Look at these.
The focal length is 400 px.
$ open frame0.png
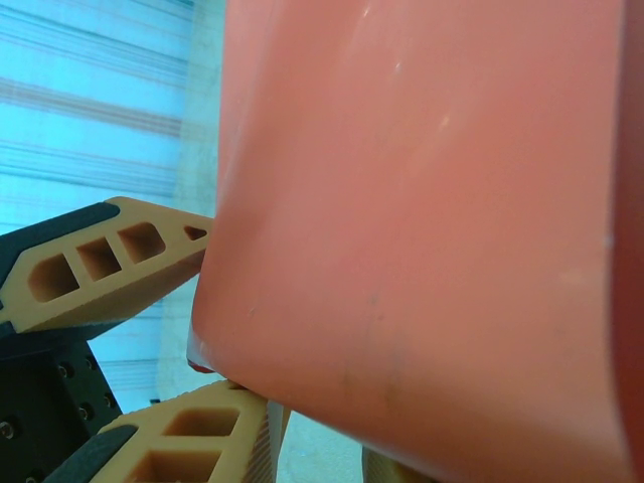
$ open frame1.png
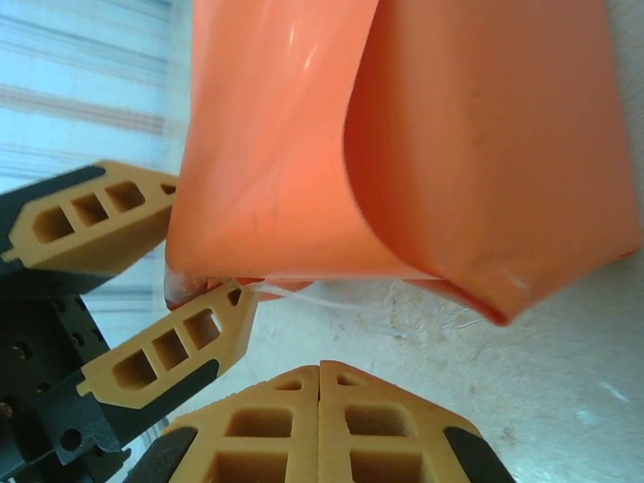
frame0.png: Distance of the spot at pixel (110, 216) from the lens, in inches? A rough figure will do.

4 inches

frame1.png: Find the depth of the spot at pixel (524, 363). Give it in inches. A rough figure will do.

5 inches

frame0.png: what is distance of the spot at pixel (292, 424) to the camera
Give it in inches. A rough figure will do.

9 inches

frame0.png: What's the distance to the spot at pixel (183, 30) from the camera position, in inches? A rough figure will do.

27 inches

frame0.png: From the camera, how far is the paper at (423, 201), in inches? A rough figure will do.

2 inches

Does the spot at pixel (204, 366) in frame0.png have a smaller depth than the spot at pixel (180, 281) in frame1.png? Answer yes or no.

yes

